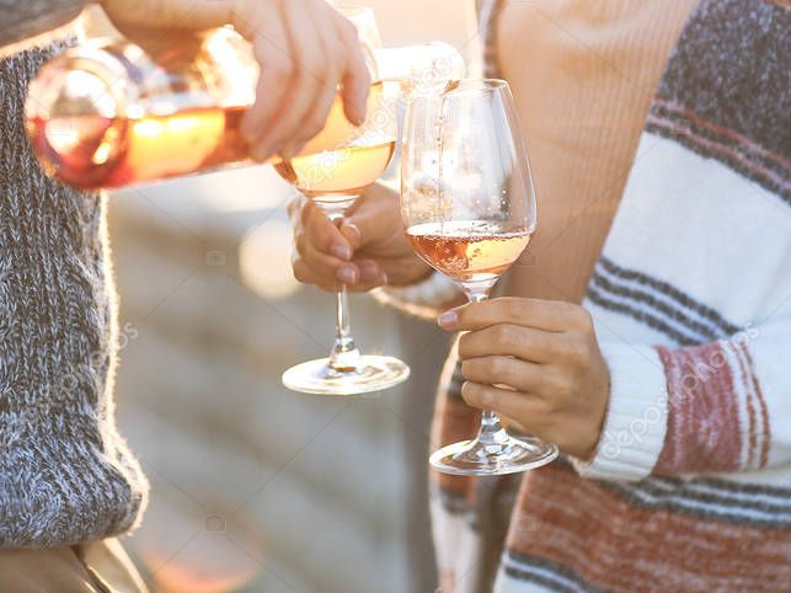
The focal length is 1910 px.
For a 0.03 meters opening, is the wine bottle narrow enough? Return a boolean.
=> False
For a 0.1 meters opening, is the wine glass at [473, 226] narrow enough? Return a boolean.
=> True
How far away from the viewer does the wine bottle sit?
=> 0.930 meters.
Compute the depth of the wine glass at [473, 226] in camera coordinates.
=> 1.140 meters.
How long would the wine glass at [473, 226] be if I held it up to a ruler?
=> 0.234 meters.
